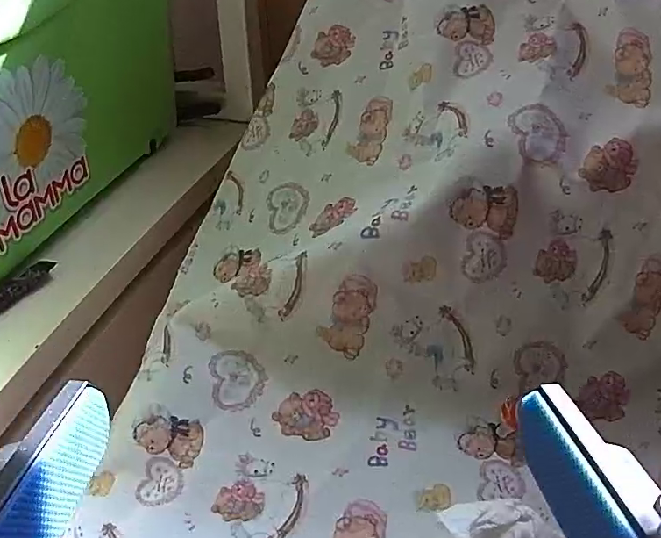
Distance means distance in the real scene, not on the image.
How far does pixel (x=649, y=238) sit from pixel (x=429, y=519)? about 18.3 cm
How far does pixel (x=648, y=263) sit from pixel (x=427, y=431)? about 15.0 cm
How far does pixel (x=659, y=419) sit from pixel (x=536, y=407)? about 23.4 cm
Next: pixel (x=648, y=263) or pixel (x=295, y=55), which is closer to the camera? pixel (x=648, y=263)
From the camera's point of view, is pixel (x=659, y=419) or pixel (x=536, y=407) farther away? pixel (x=659, y=419)
